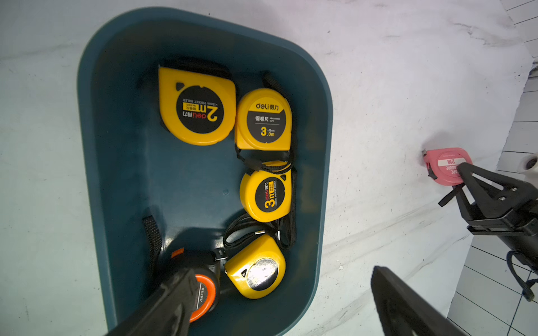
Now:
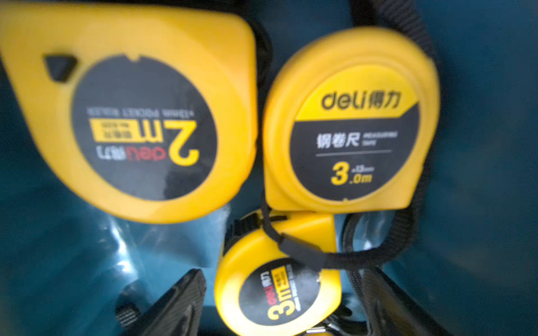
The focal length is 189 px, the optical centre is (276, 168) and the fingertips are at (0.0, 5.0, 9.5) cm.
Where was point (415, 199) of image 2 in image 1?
[291, 147]
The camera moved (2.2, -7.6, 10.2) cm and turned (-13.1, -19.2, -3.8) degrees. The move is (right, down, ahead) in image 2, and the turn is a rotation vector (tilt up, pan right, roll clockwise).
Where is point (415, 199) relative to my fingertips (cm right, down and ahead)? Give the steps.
Match in image 1: (291, 147)
Lens distortion: small
Without the rotation = (291, 147) rotated by (13.1, 19.2, 3.8) degrees = (366, 100)
Disparity in y = 100 - 199 = -99 px
Pixels from centre = 100 - 168 = -68 px
Depth = (focal length · move down - pixels from centre · move ahead) / disparity = (189 · (-7.6) - (-68) · 10.2) / (-99) = (-1436.4 - (-693.6)) / (-99) = -742.8 / (-99) = 7.5 cm
Right of the camera = (x - centre x) · depth / focal length = (415 - 276) · 7.5 / 189 = 5.5 cm
Down from the camera = (y - centre y) · depth / focal length = (199 - 168) · 7.5 / 189 = 1.2 cm
From the fingertips = (right, down, depth) - fingertips = (5.5, 1.2, 7.5) - (0.0, 5.0, 9.5) = (5.5, -3.8, -2.0) cm
Is that point where the fingertips would close? no
